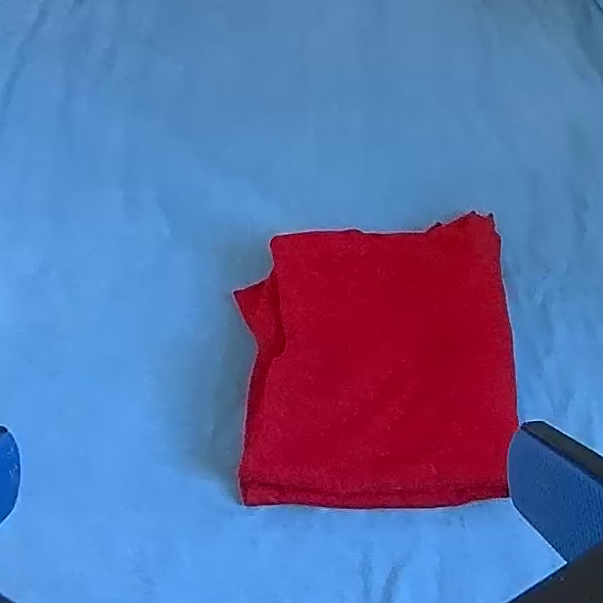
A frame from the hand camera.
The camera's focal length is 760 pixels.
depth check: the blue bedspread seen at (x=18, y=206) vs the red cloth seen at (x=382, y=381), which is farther the blue bedspread
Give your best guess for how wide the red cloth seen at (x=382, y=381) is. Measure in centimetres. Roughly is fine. ~23 centimetres
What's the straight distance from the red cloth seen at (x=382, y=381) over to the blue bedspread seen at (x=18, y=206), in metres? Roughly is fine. ~0.43 metres
